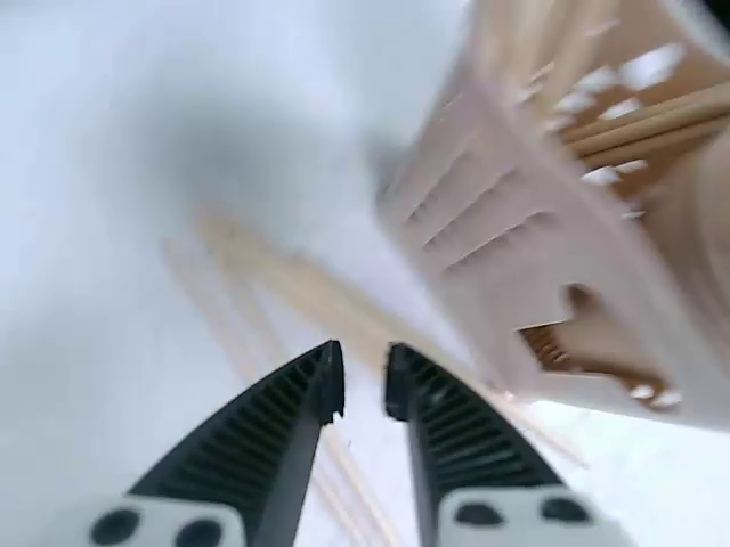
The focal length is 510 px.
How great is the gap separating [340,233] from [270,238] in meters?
0.04

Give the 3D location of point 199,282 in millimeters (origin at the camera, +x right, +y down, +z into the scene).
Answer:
(-87, 4, 254)

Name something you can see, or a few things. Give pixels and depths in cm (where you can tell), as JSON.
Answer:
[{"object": "blurred loose chopsticks", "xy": [285, 285], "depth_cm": 26.1}, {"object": "basket", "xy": [513, 228]}]

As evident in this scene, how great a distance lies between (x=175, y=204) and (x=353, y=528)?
0.18 metres

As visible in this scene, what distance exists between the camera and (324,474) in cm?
24.8

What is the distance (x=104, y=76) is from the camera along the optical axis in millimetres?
267

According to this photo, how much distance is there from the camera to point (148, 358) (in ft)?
0.80

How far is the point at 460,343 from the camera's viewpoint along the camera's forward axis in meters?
0.27

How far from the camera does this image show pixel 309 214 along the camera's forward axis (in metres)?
0.27

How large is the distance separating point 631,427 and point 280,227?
0.711 feet

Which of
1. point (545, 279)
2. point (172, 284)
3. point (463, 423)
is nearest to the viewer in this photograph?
point (463, 423)

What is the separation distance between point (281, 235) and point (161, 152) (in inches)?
2.92

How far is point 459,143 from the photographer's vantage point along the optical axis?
0.17 m

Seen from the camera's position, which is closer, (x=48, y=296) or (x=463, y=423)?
(x=463, y=423)

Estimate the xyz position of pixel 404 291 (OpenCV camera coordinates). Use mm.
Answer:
(15, 9, 272)

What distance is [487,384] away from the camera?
0.888 feet

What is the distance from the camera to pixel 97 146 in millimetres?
259

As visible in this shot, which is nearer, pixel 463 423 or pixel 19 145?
pixel 463 423
